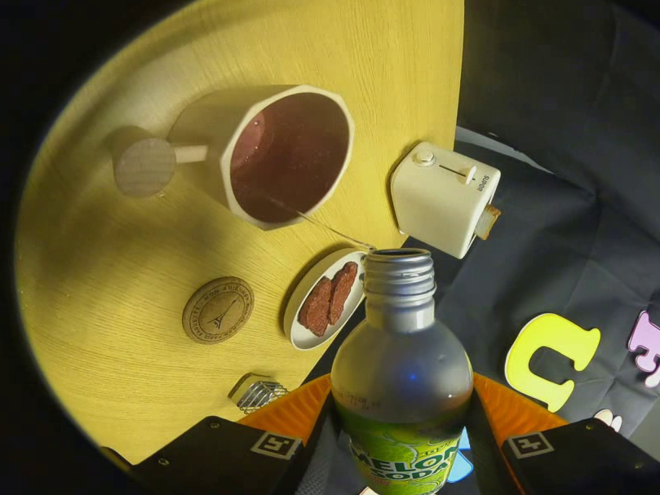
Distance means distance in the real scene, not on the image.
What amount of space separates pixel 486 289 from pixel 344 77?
0.682 metres

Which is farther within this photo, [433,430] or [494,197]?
[494,197]

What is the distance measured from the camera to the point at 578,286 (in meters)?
0.548

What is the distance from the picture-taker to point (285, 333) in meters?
0.374

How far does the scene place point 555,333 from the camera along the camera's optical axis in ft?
1.720

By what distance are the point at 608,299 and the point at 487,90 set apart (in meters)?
0.892

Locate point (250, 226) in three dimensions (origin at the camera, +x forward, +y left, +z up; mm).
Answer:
(264, 81, 25)

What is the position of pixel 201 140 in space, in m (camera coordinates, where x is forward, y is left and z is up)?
(0.100, 0.060, 0.053)

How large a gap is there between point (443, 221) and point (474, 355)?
0.462 metres

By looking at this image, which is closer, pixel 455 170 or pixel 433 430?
pixel 433 430

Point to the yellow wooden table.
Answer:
(123, 276)

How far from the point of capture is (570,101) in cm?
39.7

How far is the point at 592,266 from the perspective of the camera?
1.806 feet

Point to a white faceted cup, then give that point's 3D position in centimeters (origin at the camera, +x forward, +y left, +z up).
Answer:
[285, 156], at (16.7, 3.2, 6.8)

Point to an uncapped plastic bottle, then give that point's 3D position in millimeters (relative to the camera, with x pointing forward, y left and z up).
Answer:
[400,374], at (85, -23, -53)

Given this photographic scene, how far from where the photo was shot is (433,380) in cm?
8.2

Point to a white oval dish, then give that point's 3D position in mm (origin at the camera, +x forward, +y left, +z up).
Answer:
(323,299), at (416, 12, -93)

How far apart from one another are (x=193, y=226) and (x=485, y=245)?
2.428ft

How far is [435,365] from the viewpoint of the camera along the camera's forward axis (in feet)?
0.279

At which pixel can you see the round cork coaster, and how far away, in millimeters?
(218, 310), 270 millimeters

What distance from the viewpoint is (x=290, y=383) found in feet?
1.705

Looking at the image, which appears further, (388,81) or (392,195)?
(392,195)

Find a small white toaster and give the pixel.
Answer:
(445, 197)
